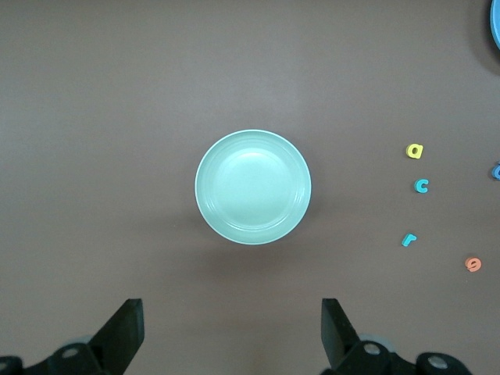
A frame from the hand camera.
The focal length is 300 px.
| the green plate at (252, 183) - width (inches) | 7.7 |
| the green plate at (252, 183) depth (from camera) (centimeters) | 53.1 |
